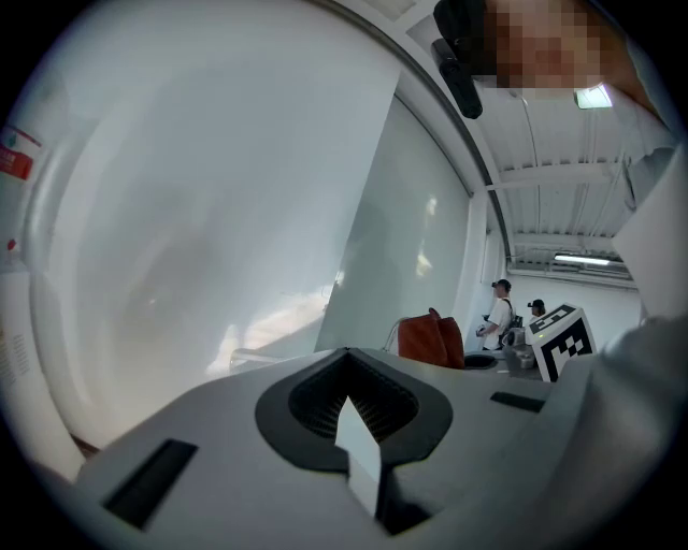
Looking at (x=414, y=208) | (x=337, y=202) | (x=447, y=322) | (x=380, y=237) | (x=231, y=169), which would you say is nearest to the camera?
(x=447, y=322)

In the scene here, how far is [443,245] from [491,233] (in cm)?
202.5

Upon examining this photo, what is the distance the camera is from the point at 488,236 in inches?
88.79

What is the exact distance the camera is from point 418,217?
1.017 m

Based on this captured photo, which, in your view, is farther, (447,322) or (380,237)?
(380,237)

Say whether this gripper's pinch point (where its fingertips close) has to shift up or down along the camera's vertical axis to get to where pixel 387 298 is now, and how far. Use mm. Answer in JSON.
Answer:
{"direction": "down", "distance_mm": 93}

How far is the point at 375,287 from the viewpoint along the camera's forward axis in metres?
0.829

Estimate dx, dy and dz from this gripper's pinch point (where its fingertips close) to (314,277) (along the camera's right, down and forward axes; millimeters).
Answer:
(-100, -37, 369)

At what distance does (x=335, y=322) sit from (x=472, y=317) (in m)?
1.613

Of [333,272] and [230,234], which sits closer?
[230,234]

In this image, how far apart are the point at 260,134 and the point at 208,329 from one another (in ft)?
1.800

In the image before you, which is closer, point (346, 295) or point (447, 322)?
point (447, 322)

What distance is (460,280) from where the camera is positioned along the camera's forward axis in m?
1.583

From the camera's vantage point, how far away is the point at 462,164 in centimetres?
136.6

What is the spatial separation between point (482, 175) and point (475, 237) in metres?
0.835

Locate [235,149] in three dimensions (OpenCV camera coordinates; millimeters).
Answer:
(-290, -326, 321)

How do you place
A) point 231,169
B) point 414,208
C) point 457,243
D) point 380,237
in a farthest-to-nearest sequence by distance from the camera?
point 457,243 → point 414,208 → point 380,237 → point 231,169

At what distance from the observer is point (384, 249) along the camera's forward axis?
2.772ft

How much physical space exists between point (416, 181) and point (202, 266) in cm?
124.5

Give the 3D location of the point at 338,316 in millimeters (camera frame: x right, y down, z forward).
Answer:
(-32, 200, 715)

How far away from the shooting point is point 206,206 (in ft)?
1.005

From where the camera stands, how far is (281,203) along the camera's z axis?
40.7 cm

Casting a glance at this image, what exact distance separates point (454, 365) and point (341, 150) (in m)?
0.647

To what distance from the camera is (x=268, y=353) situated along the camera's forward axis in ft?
1.367

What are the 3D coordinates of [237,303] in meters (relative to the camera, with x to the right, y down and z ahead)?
(-0.275, 0.080, 0.365)

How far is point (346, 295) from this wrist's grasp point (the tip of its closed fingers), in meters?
0.626

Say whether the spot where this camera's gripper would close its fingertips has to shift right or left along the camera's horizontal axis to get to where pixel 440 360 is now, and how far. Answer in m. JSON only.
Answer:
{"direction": "right", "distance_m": 0.103}
